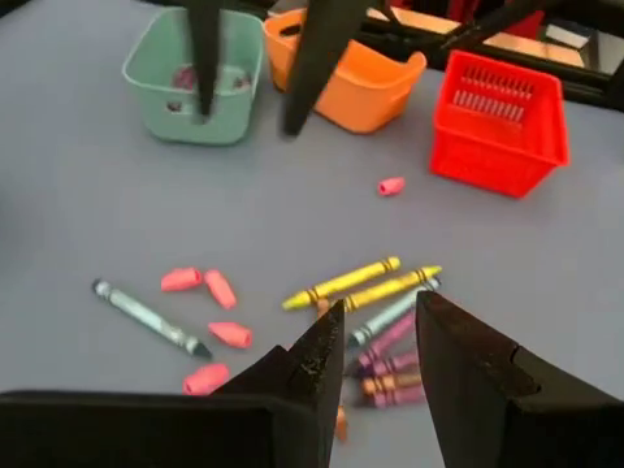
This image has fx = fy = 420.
What's the camera depth reading for pixel [557, 200]?
A) 0.270 meters B) 0.539 meters C) 0.382 meters
Answer: C
Find the real distance, not the image one, between pixel [584, 133] and pixel [364, 323].
A) 0.369 meters B) 0.196 meters
Answer: A
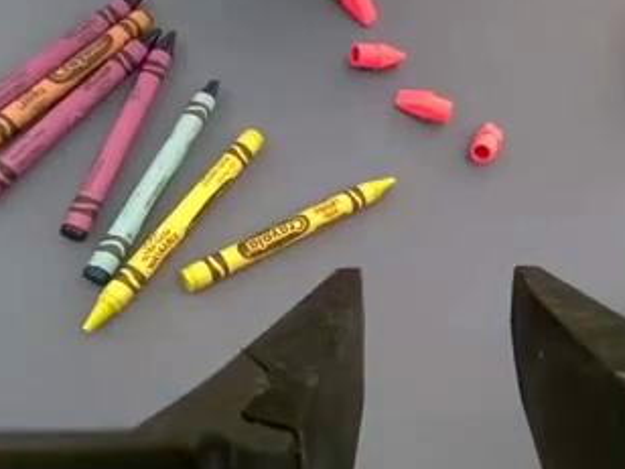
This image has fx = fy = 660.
What's the camera depth reading for pixel [155, 374]?
A) 0.101 meters B) 0.218 meters
Answer: B
Find the real distance, not the image one, between pixel [498, 177] and pixel [3, 175].
A) 0.049 meters B) 0.098 meters C) 0.194 meters
Answer: C
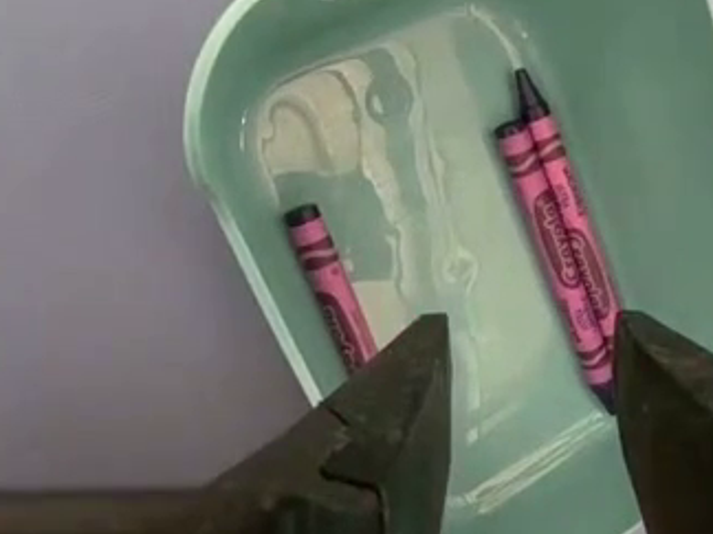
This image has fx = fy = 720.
What's the camera depth reading for pixel [659, 403]?
A) 0.080 meters B) 0.050 meters C) 0.129 meters D) 0.206 meters
Answer: A
Find the real distance, not the image one, between pixel [152, 176] and pixel [531, 128].
A) 0.093 meters B) 0.204 meters
Answer: A
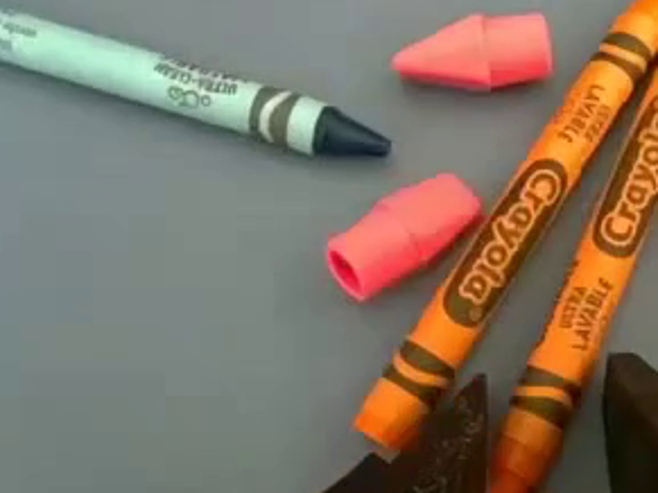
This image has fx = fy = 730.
What's the camera depth reading for pixel [602, 16]?
A) 0.077 meters B) 0.121 meters C) 0.031 meters D) 0.048 meters
Answer: B
Find the real distance, not the image one, between pixel [616, 202] and pixel [503, 28].
A) 0.033 meters B) 0.051 meters C) 0.021 meters D) 0.079 meters
Answer: A
